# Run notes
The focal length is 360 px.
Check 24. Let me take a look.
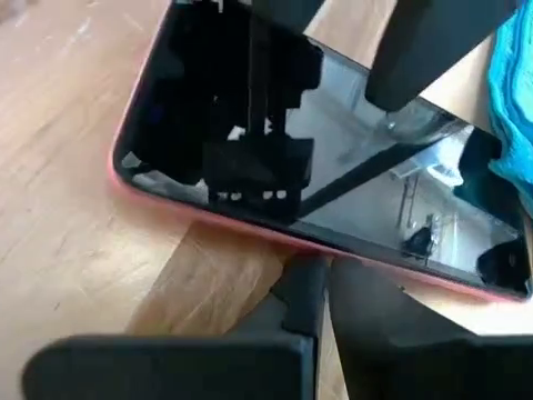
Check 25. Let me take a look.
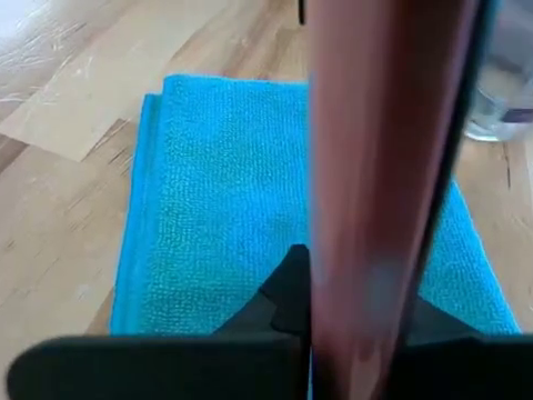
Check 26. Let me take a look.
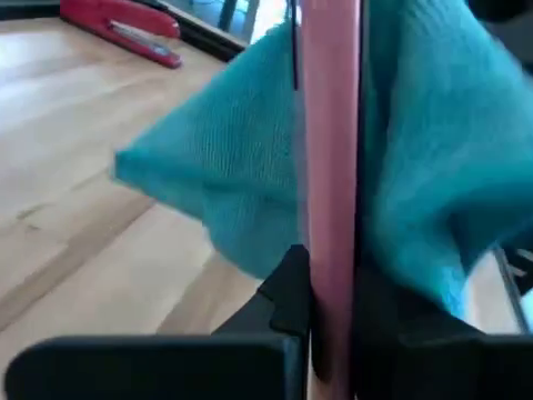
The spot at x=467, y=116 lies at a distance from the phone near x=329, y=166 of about 4.0 centimeters.
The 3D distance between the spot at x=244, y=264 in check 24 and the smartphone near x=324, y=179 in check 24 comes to 3.7 centimeters.
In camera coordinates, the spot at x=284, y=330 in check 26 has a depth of 6.0 centimeters.
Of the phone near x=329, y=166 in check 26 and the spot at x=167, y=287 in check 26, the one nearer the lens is the phone near x=329, y=166 in check 26.
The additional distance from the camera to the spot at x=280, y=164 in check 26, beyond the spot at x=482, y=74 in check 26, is 2.8 centimeters.
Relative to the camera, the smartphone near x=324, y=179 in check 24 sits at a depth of 11.4 centimeters.
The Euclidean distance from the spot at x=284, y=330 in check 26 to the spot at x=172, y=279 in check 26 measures 22.1 centimeters.
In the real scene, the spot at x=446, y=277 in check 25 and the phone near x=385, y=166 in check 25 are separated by 12.1 centimeters, point to point.
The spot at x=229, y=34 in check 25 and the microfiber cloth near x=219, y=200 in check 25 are 13.3 centimeters apart.
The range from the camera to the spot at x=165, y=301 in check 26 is 25.0 centimeters.
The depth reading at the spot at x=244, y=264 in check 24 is 10.5 centimeters.
